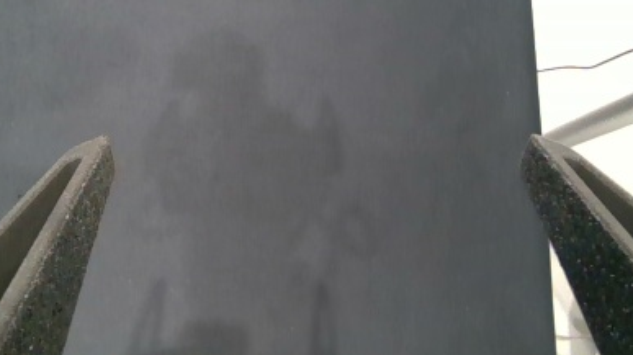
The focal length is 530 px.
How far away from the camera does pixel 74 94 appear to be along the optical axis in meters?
0.34

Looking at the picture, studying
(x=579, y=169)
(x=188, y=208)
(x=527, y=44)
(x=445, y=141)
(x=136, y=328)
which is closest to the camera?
(x=579, y=169)

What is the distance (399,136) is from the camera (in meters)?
0.39

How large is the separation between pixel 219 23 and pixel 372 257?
7.65 inches

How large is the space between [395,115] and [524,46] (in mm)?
125

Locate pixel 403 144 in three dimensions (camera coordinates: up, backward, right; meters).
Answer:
(0.023, -0.386, 0.060)

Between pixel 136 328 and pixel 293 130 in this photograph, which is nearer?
pixel 136 328

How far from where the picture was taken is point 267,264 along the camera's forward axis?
0.34m

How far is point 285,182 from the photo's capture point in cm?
35.9

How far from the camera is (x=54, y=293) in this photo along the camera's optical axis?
0.09 meters

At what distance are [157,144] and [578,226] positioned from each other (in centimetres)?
28.5

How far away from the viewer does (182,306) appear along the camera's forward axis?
1.072 feet

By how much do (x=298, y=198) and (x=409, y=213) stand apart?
0.260ft

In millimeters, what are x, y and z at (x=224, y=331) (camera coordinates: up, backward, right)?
(-97, -330, -58)

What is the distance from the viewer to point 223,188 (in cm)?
34.8

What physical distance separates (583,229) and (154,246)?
27.5 centimetres

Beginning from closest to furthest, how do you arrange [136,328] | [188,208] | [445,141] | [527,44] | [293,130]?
[136,328] < [188,208] < [293,130] < [445,141] < [527,44]

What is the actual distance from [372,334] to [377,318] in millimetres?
11

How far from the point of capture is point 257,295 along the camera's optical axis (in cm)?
34.0

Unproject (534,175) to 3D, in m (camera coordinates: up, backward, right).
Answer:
(0.000, -0.126, 0.049)

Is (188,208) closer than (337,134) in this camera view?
Yes

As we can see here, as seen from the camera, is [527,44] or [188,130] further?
[527,44]

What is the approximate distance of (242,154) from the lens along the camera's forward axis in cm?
35.6
